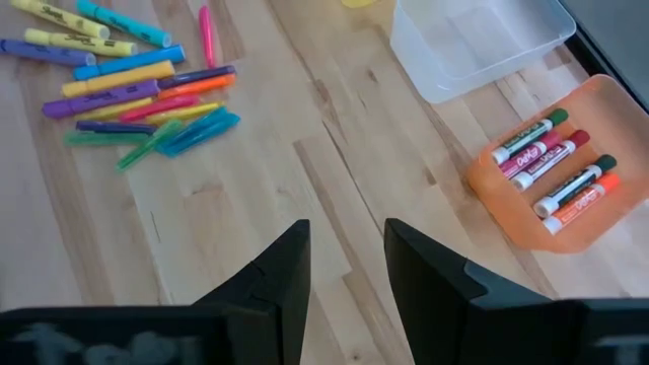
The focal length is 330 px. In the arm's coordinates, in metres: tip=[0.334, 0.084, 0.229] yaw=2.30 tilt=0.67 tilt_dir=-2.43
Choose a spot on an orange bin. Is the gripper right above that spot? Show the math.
Orange bin: at (619, 152)
Going straight down, the gripper lands at: (329, 271)
Gap right in the image ~ 0.341 m
Gap up in the image ~ 0.135 m
Image right, in the arm's axes = (cos(yaw), sin(yaw)) = (cos(2.30), sin(2.30)) = (-0.666, 0.746)
Image up, in the arm's axes = (-sin(yaw), cos(yaw)) = (-0.746, -0.666)
Move = gap right * image right + gap up * image up = 0.341 * (-0.666, 0.746) + 0.135 * (-0.746, -0.666) = (-0.328, 0.164) m
Goal = tip + move = (0.334, 0.084) + (-0.328, 0.164) = (0.006, 0.248) m
Length of the move = sqrt((-0.328)**2 + 0.164**2) = 0.367 m
Lined up (within 0.02 m)? 0.367 >= 0.02, so no
